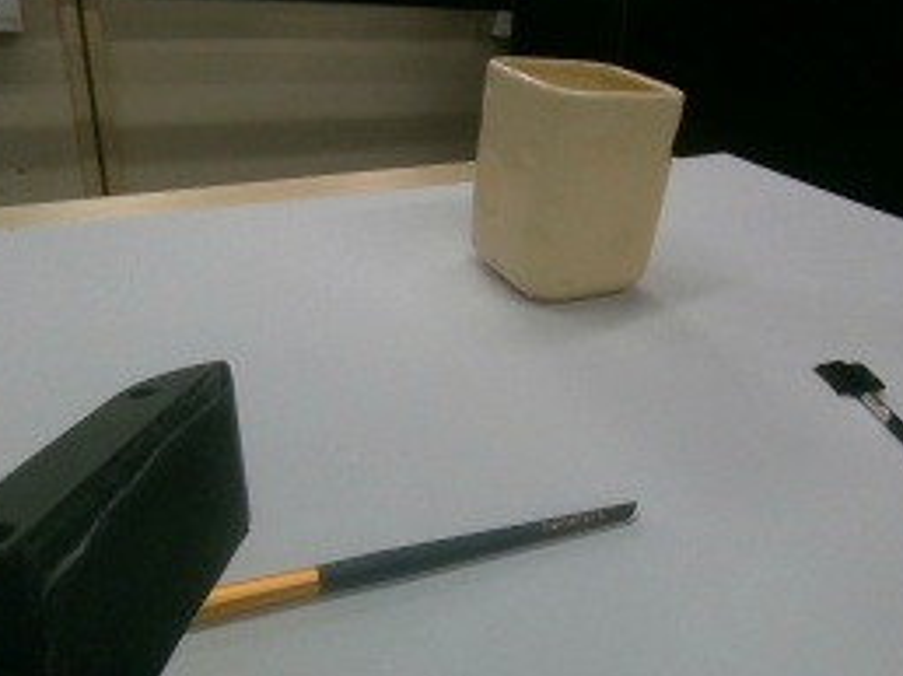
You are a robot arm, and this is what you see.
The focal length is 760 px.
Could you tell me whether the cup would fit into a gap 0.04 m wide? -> no
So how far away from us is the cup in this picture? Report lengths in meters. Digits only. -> 0.350
